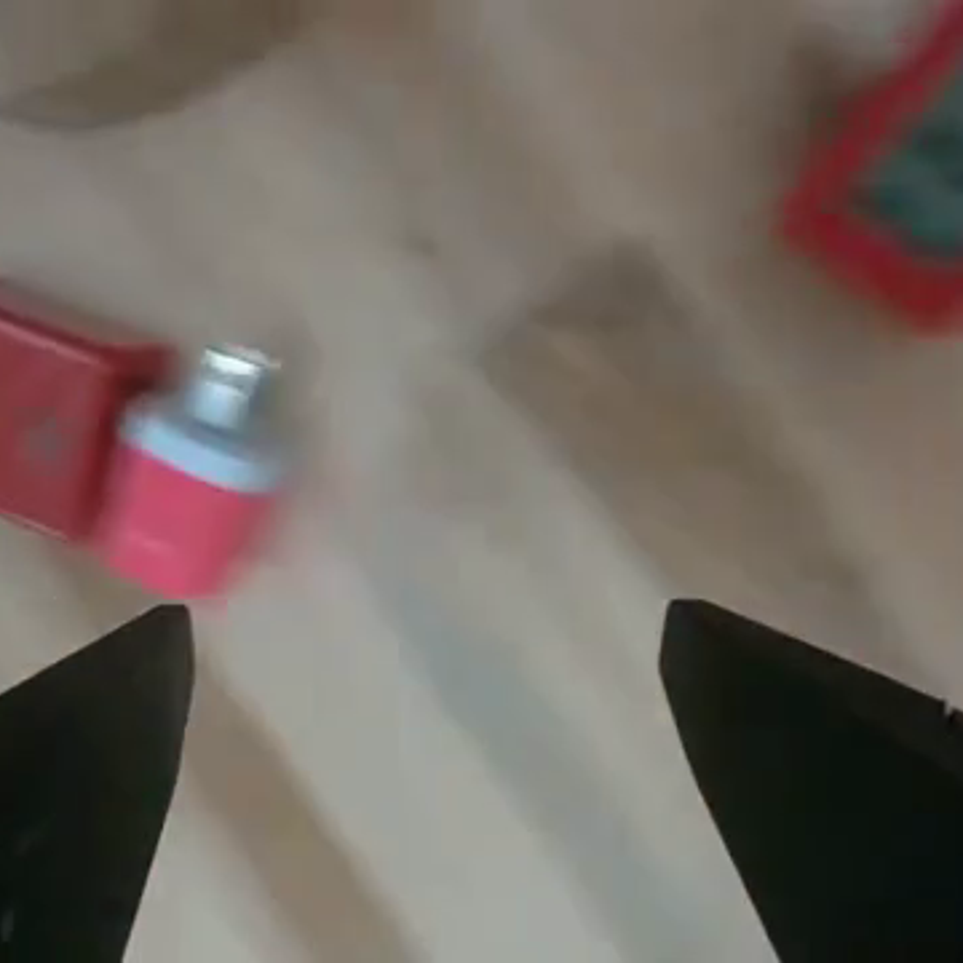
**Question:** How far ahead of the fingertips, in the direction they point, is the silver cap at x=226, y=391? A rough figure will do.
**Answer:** 0.08 metres

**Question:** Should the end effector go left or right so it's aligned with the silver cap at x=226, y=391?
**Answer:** left

